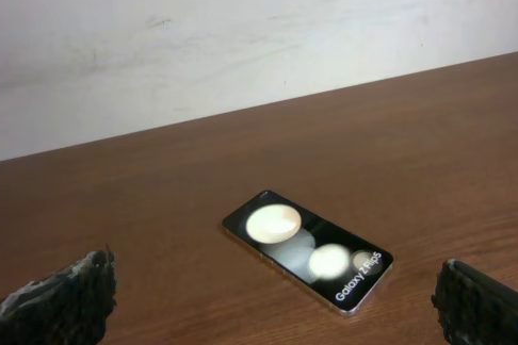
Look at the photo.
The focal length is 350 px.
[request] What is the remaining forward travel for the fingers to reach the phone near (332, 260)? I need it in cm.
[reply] 16.0 cm.
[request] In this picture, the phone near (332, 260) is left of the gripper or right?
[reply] Right.
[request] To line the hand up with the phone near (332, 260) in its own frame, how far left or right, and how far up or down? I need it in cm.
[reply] Right 4.4 cm and down 14.5 cm.
